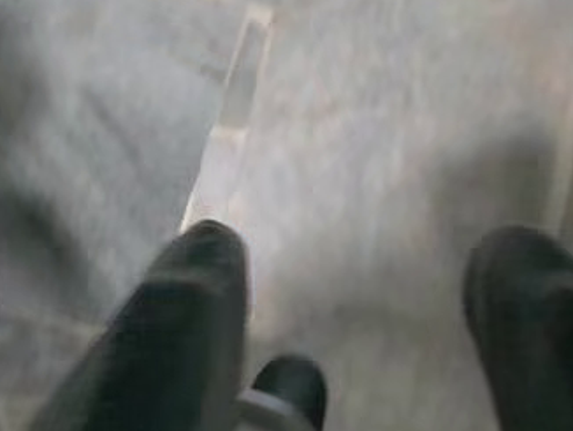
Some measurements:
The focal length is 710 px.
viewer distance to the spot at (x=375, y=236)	24.6 inches
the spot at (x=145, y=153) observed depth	25.4 inches
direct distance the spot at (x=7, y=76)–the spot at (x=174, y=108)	6.3 inches
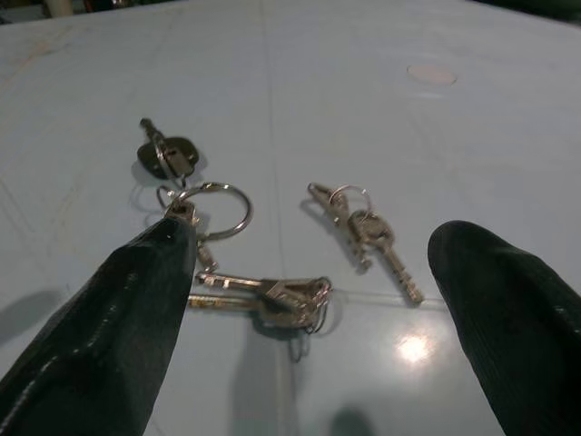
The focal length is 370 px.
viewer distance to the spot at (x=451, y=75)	13.5 inches
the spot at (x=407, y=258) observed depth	6.5 inches
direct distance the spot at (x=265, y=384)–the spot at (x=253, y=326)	0.9 inches
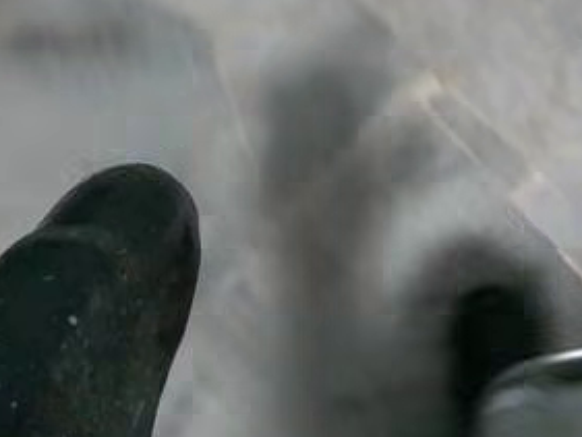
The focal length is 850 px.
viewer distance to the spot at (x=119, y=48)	28.1 inches
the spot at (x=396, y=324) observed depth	25.9 inches
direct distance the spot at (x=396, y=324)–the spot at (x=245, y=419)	5.4 inches
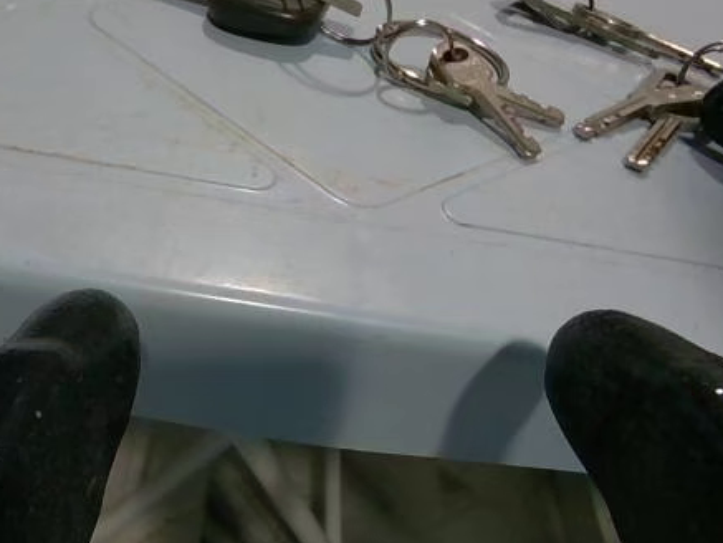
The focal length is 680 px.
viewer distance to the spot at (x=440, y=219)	5.7 inches
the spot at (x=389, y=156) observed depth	6.2 inches
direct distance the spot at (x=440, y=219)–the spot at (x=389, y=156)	0.9 inches
